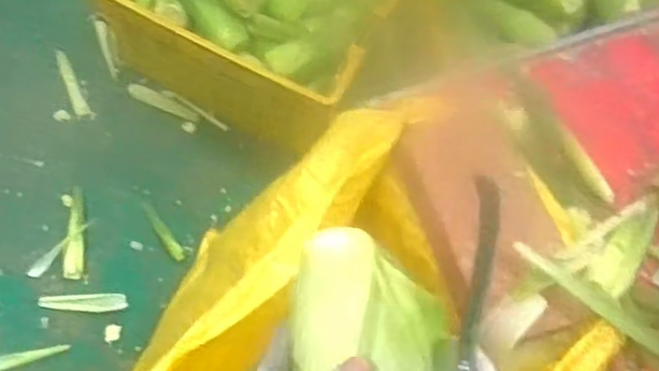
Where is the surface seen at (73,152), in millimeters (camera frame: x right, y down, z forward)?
(-566, -73, 1457)

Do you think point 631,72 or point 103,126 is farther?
point 103,126

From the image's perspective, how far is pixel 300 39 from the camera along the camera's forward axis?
4.408 ft

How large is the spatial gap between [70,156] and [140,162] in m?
0.152

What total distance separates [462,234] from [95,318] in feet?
3.074

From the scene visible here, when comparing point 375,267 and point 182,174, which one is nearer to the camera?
point 375,267

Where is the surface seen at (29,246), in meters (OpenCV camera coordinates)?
(-0.629, 0.129, 1.377)

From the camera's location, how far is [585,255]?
653 millimetres

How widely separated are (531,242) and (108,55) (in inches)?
47.28

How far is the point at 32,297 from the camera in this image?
1333mm

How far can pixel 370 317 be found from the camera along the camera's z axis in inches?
15.85

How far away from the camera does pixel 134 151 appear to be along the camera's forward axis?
149.3 cm

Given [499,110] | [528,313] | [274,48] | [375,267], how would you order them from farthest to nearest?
1. [274,48]
2. [499,110]
3. [528,313]
4. [375,267]

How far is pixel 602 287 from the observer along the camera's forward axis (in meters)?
0.636

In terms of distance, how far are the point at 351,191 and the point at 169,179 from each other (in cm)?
89.5

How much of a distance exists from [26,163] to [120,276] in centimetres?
34.6

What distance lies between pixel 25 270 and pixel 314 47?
0.737m

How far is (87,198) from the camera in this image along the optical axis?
1433 mm

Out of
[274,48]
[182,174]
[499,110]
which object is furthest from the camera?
[182,174]

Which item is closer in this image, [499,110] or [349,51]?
[499,110]

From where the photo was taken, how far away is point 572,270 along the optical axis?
648 millimetres

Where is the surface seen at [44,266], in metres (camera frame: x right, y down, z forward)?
(-0.583, 0.165, 1.348)

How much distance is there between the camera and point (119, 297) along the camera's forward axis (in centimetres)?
135.9
